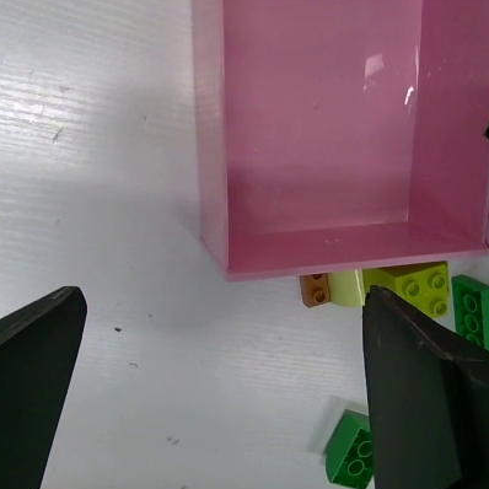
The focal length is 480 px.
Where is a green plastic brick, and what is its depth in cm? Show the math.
Location: (349, 453)
Endpoints: (349, 410), (349, 487)
Span in the image = 487 - 410 = 77 px
Physical span ~ 5.4 cm
Depth = focal length * physical span / span in the image = 480 * 5.4 / 77 = 33.7 cm
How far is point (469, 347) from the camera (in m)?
0.097
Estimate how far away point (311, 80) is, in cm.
29.1
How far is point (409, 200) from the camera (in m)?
0.325
